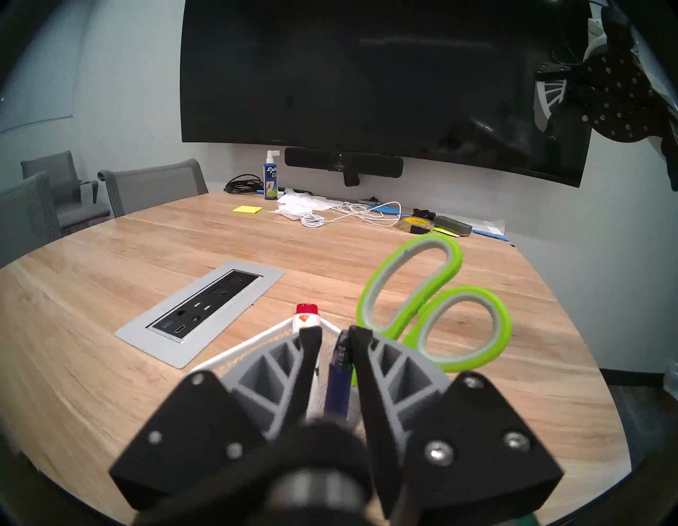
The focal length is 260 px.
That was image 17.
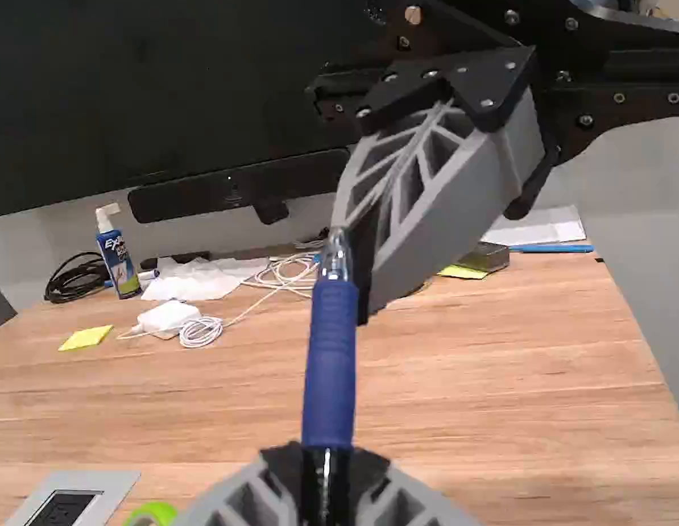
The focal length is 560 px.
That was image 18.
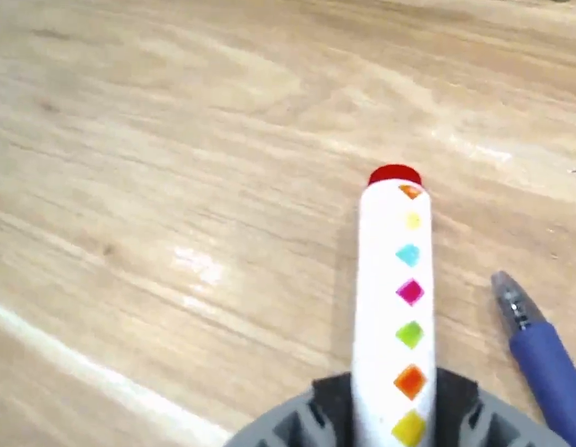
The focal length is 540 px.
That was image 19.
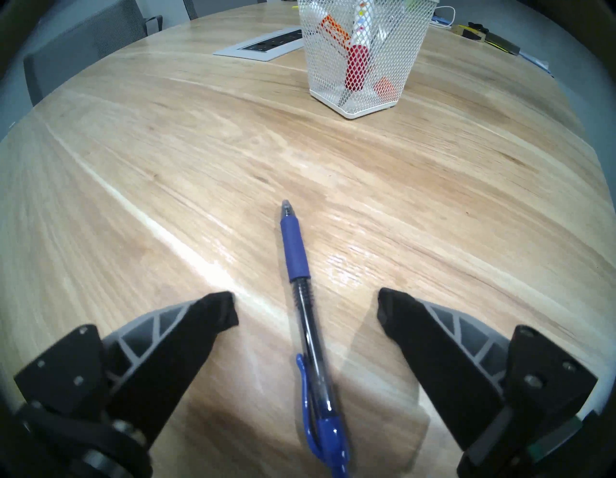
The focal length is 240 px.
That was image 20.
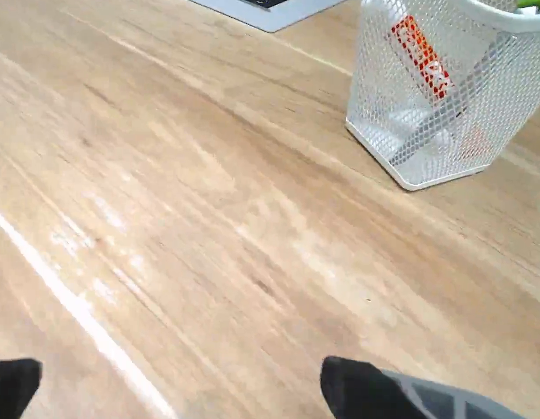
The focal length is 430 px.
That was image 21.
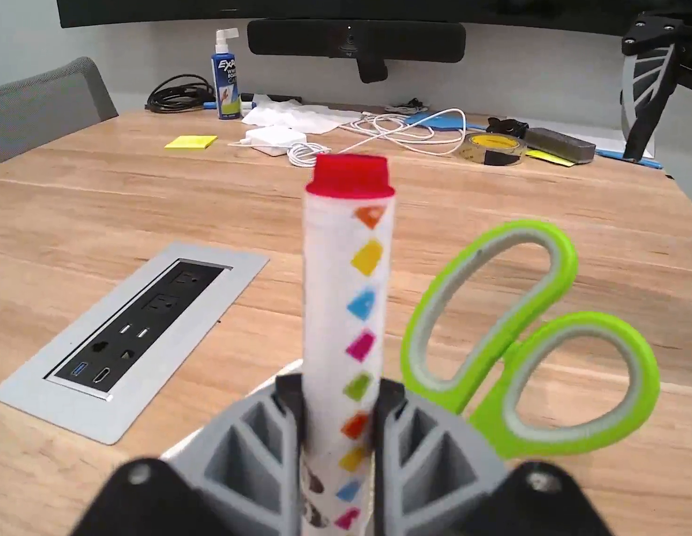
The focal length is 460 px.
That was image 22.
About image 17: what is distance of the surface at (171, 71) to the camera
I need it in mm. 1128 millimetres
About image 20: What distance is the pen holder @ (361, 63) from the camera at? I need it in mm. 167 millimetres
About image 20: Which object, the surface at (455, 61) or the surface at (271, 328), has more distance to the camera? The surface at (455, 61)
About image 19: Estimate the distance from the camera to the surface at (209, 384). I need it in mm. 131 millimetres
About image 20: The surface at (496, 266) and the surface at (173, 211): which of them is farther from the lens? The surface at (173, 211)
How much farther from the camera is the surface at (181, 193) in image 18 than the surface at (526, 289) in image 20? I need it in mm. 978 millimetres
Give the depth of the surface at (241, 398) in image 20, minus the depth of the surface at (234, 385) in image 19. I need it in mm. -36 millimetres
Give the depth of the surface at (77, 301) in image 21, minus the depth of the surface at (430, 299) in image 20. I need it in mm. 64 millimetres
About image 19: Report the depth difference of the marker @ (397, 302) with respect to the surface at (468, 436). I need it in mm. 27 millimetres
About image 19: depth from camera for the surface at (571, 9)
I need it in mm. 174 millimetres
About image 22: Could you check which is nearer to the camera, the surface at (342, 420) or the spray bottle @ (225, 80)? The surface at (342, 420)
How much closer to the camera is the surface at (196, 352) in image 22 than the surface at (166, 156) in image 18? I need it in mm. 738 millimetres
